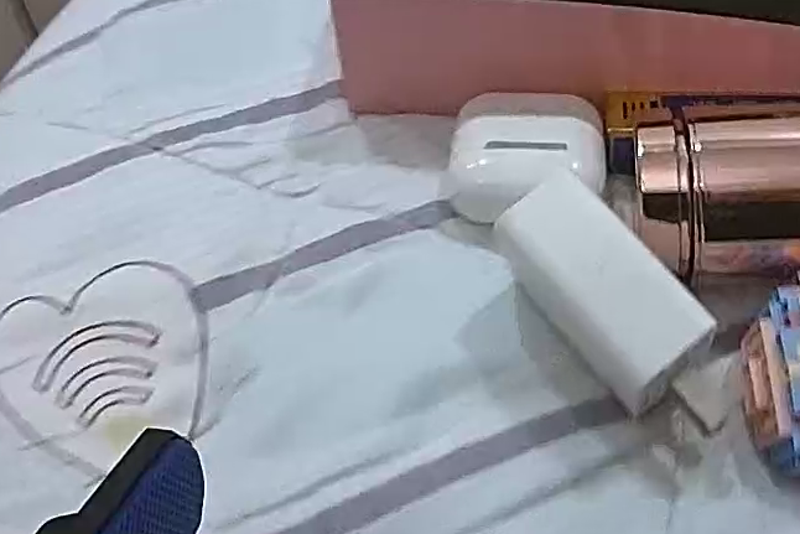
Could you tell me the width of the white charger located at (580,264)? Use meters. 0.026 meters
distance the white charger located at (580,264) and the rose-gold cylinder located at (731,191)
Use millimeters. 41 millimeters
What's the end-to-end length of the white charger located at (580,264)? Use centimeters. 5.0 centimeters
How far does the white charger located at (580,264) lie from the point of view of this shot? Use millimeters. 159 millimeters
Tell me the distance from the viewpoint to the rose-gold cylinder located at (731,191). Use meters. 0.171 meters
